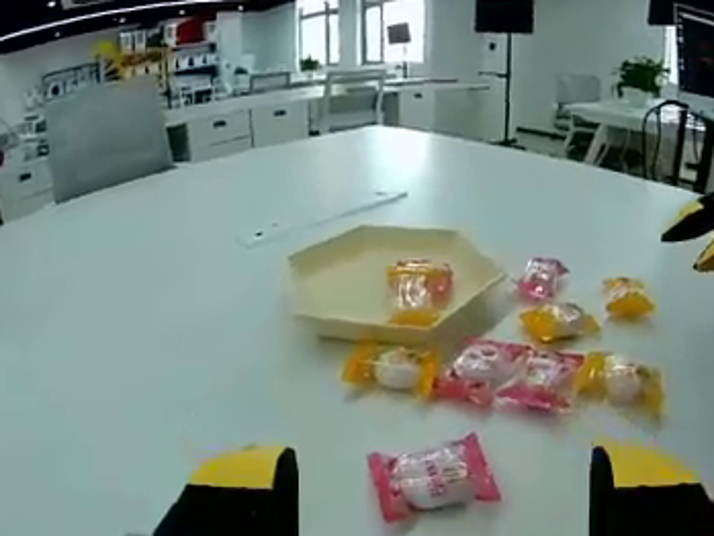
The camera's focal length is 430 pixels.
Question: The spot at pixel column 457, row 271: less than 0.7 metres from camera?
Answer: Yes.

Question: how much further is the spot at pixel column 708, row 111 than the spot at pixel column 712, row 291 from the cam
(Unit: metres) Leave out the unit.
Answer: 0.274

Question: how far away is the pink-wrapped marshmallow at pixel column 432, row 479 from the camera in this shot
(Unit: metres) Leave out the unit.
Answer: 0.213

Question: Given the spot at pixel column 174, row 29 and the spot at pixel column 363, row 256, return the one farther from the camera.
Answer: spot at pixel column 174, row 29

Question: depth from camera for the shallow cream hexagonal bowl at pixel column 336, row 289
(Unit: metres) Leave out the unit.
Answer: 0.440

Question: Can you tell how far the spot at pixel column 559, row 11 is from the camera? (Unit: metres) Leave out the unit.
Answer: 4.006

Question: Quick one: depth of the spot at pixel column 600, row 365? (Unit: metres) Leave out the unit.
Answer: 0.281

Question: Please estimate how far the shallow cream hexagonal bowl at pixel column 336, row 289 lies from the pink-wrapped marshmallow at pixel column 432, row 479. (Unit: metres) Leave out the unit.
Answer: 0.252

